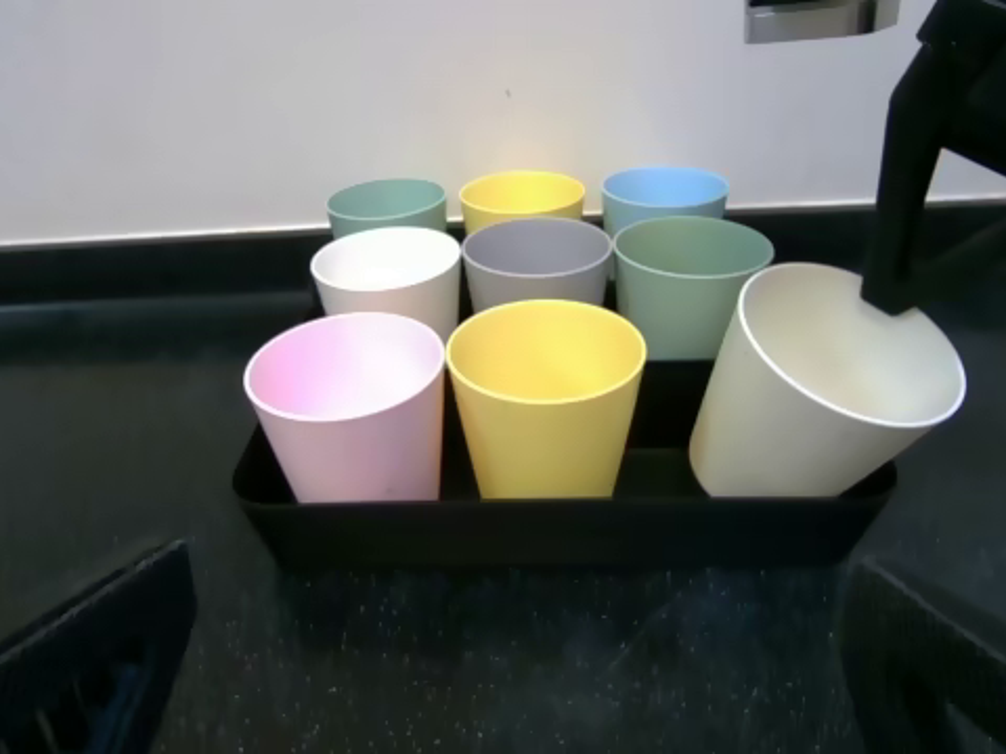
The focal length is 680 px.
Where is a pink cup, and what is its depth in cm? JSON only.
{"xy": [342, 378], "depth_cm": 29.0}
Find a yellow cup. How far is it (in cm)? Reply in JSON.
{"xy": [543, 355], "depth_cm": 28.9}
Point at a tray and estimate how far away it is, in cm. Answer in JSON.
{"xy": [659, 524], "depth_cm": 26.8}
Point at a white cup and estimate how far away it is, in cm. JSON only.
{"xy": [837, 380], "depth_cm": 25.8}
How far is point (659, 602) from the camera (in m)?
0.266
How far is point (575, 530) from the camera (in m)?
0.269
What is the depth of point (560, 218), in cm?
37.0
